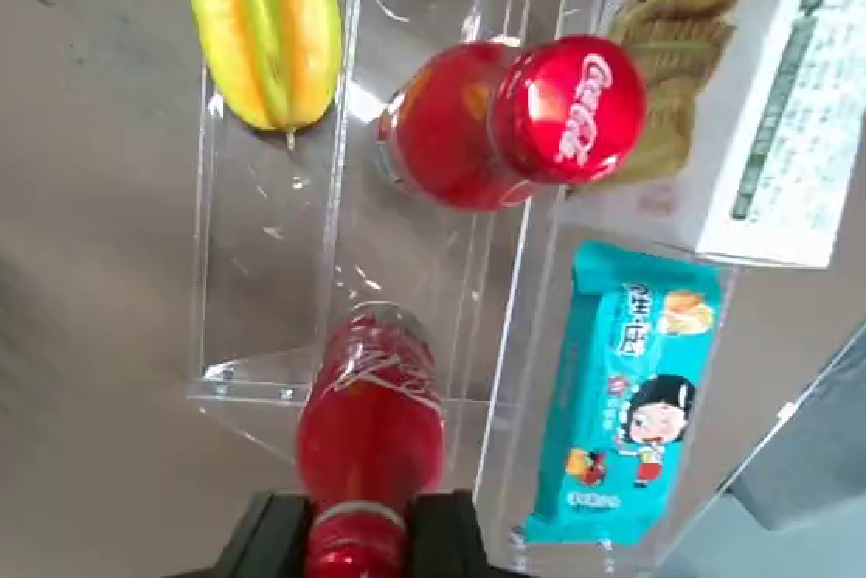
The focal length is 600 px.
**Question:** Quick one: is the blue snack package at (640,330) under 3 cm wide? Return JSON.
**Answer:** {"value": false}

